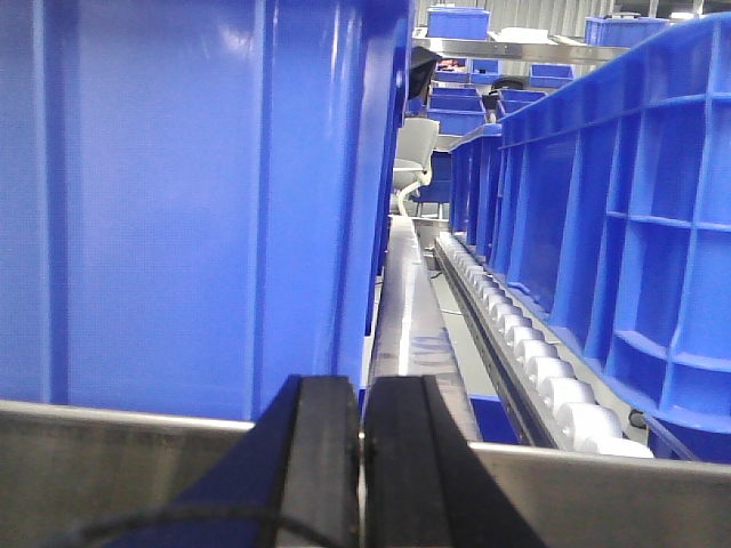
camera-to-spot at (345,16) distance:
19.2 centimetres
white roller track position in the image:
(538,370)
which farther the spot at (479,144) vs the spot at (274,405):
the spot at (479,144)
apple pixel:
not in frame
